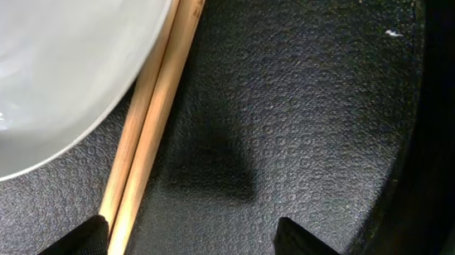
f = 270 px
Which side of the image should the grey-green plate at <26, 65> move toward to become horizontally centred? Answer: right
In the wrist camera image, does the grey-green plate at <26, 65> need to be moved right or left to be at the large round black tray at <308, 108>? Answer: right
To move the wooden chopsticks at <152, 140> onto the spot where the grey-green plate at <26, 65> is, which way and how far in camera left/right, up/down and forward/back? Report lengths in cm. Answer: left: 5.0; up: 3.0; back: 0.0
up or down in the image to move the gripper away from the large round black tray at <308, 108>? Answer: down
